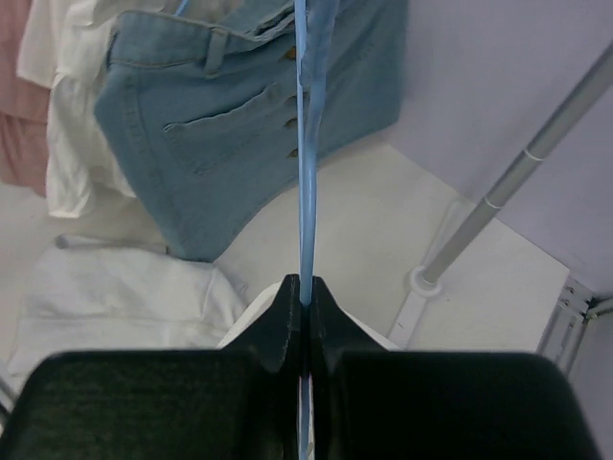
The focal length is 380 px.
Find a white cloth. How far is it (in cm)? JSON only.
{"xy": [99, 294], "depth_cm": 52.9}
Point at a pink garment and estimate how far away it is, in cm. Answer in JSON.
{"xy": [24, 101], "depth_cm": 37.3}
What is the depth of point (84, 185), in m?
0.388
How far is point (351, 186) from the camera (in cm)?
70.8
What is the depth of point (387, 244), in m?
0.663
